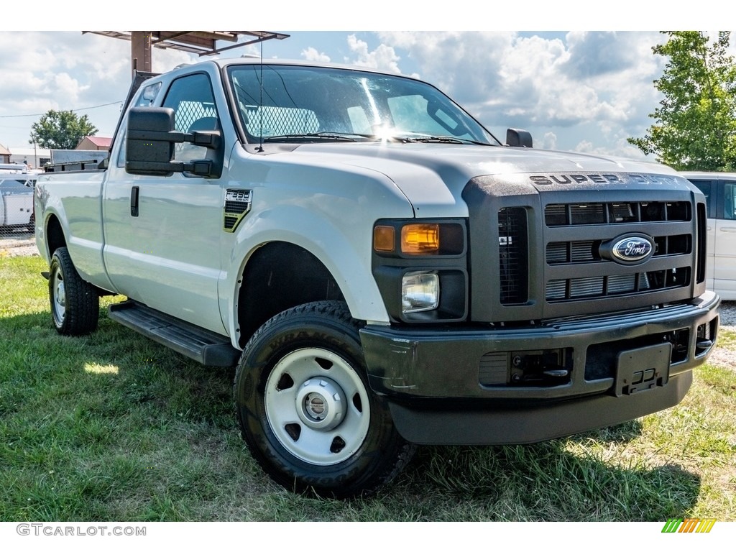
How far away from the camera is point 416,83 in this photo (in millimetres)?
4730

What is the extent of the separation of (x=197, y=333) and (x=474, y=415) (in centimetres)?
210

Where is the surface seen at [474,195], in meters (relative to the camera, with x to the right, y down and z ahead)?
(0.41, -0.31, 2.69)

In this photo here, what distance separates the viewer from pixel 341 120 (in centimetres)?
394

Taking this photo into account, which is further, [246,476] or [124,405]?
[124,405]

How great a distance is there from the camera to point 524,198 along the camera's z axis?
2.70 meters

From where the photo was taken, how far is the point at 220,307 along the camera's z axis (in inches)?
148

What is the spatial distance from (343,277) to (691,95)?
14969 mm

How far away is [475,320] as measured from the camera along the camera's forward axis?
8.85ft

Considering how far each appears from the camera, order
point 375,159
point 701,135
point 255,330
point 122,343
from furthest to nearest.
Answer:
point 701,135
point 122,343
point 255,330
point 375,159

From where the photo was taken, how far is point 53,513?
9.79ft

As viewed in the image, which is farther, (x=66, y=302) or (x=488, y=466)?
(x=66, y=302)

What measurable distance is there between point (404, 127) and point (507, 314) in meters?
1.71

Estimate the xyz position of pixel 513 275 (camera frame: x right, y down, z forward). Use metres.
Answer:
(0.58, 0.00, 2.74)

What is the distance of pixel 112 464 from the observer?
3408mm

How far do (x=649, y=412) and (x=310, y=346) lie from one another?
153 centimetres

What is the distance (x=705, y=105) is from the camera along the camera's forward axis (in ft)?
48.0

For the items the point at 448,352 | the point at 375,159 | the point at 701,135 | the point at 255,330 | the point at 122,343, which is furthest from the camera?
the point at 701,135

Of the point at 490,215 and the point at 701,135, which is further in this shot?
the point at 701,135

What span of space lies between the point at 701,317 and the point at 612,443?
972 millimetres

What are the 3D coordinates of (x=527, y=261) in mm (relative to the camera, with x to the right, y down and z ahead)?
(623, -55, 2711)

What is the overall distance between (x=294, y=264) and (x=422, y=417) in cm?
117

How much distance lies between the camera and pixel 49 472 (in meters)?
3.33
